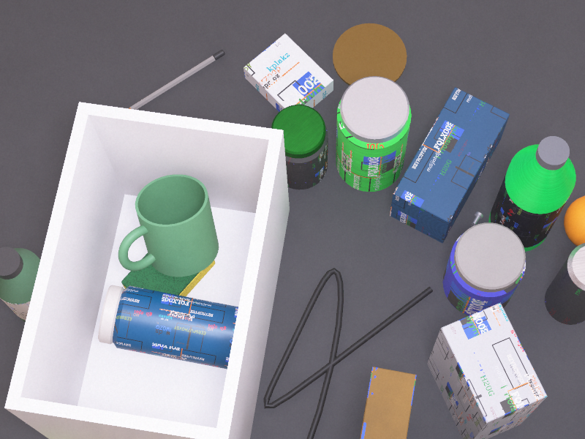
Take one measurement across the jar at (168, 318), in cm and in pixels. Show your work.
Actual size ≈ 6.3 cm
Endpoints: (161, 355), (173, 294)
Apparent size = sqrt((173 - 161)^2 + (355 - 294)^2) = 62 px
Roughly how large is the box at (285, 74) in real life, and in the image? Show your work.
Actual size ≈ 8.8 cm
Endpoints: (262, 52), (315, 104)
Apparent size = sqrt((315 - 262)^2 + (104 - 52)^2) = 74 px
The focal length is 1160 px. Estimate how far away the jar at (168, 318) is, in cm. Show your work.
Depth = focal length * actual size / apparent size = 1160 * 6.3 / 62 = 117.9 cm
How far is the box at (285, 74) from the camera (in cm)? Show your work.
Depth = focal length * actual size / apparent size = 1160 * 8.8 / 74 = 137.9 cm
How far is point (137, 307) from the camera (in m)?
1.178
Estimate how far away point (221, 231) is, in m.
1.303
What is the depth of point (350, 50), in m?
1.373
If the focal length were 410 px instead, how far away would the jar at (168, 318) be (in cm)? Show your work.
Depth = focal length * actual size / apparent size = 410 * 6.3 / 62 = 41.7 cm
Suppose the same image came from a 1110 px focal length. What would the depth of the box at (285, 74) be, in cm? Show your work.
Depth = focal length * actual size / apparent size = 1110 * 8.8 / 74 = 132.0 cm
